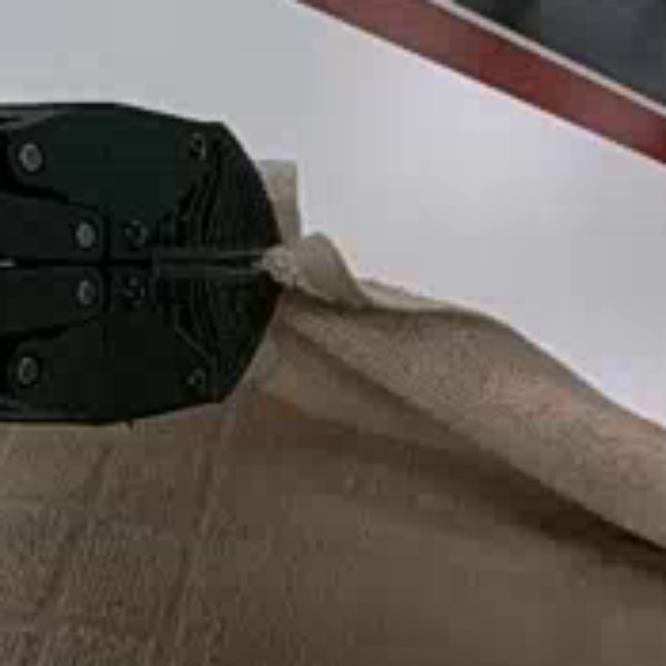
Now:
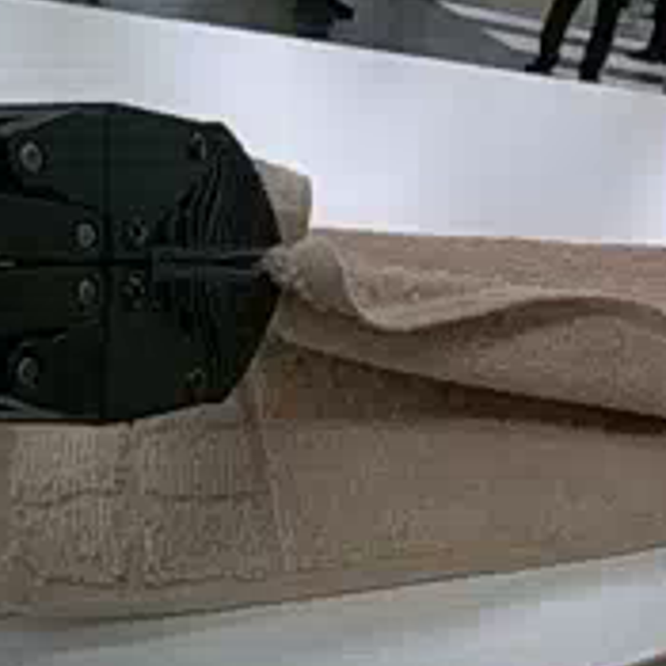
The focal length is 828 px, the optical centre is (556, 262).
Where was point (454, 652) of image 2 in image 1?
out of view
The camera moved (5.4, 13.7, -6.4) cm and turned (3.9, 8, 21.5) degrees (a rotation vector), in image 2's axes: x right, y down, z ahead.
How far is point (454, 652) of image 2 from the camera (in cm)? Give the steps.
Match in image 1: out of view, so can't triangulate
Depth ≈ 19.2 cm
